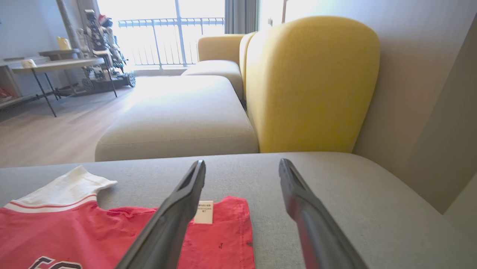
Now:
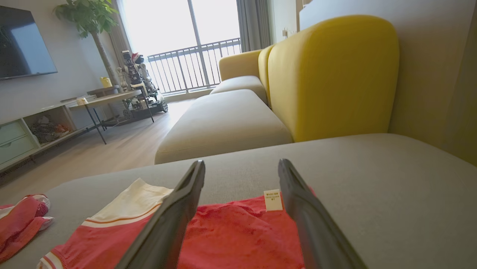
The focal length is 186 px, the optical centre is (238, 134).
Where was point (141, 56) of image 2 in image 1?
[109, 19]
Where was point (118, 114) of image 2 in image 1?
[77, 82]
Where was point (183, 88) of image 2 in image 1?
[156, 62]
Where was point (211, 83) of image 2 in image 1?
[187, 62]
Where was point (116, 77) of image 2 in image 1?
[77, 40]
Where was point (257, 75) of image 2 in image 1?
[237, 62]
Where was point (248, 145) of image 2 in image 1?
[207, 146]
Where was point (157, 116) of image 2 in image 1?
[122, 90]
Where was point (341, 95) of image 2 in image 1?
[313, 106]
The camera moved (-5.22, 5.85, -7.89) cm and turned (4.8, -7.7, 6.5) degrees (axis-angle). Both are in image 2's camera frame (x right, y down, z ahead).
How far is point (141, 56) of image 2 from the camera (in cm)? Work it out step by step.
Match in image 1: (109, 19)
Lens distortion: small
Without the rotation = (109, 19) rotated by (-4.8, 7.7, -6.5) degrees = (138, 59)
Disparity in x = 138 - 141 = -3 px, too small to triangulate
Depth by eye ≈ 280.9 cm
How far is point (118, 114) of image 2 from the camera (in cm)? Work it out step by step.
Match in image 1: (77, 82)
Lens distortion: too large to triangulate
Depth by eye ≈ 297.1 cm
